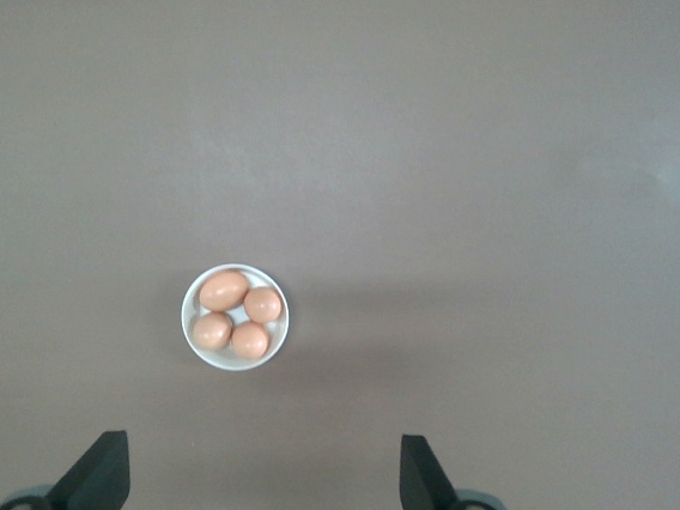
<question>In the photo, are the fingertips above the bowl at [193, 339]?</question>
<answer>no</answer>
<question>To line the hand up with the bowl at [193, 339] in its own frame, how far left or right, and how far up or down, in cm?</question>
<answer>10.6 to the left, then 5.3 down</answer>
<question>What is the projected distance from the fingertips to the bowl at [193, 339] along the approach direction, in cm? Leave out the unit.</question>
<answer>35.4</answer>
